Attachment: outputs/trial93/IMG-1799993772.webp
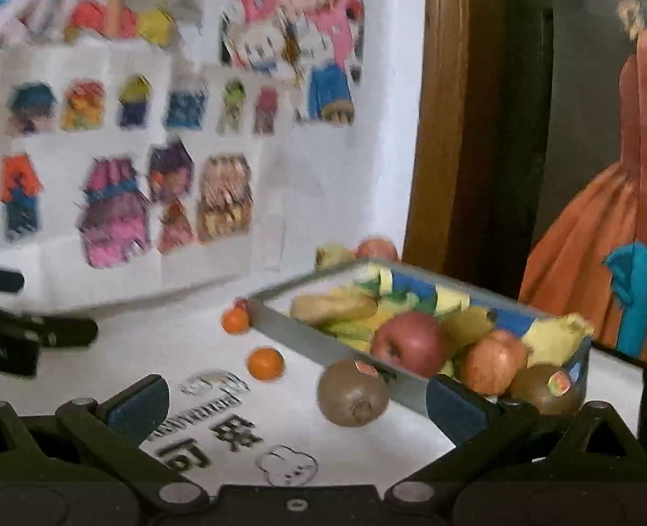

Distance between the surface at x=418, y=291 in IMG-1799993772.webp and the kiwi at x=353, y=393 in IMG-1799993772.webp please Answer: My estimate is 30.8 cm.
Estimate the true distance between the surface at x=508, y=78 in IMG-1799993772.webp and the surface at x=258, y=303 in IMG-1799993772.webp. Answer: Just about 67.3 cm.
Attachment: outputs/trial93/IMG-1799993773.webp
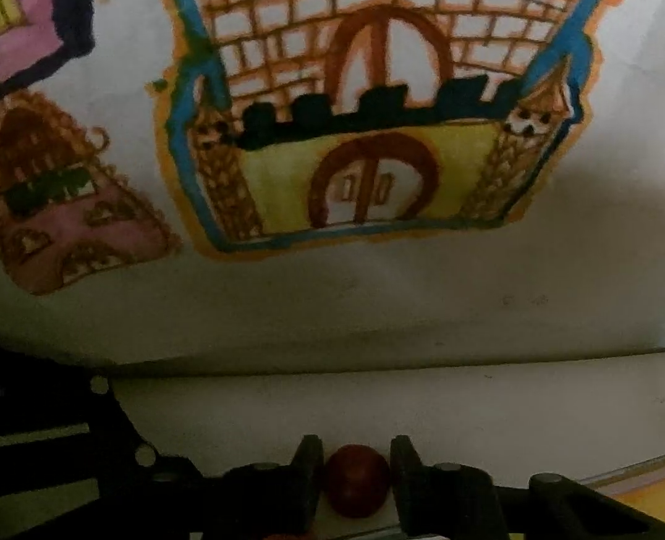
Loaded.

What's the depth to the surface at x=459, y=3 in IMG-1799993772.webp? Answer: It's about 52.2 cm away.
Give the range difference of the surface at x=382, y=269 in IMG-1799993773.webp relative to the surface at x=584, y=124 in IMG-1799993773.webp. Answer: I'd say 4.1 cm.
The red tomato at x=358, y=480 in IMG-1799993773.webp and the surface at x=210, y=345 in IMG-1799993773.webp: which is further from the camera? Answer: The surface at x=210, y=345 in IMG-1799993773.webp is the more distant one.
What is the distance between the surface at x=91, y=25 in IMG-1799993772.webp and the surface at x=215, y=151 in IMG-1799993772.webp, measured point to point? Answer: approx 20.7 cm
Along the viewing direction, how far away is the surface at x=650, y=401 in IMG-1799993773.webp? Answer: It's 17.5 cm away.
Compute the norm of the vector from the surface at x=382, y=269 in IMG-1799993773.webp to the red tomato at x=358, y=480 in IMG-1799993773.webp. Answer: The distance is about 6.3 cm.
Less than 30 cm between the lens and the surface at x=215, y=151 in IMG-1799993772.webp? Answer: No
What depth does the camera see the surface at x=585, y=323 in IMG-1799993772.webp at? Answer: Looks like 41.3 cm.
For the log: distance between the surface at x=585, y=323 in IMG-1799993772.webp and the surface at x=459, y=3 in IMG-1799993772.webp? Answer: approx 51.4 cm
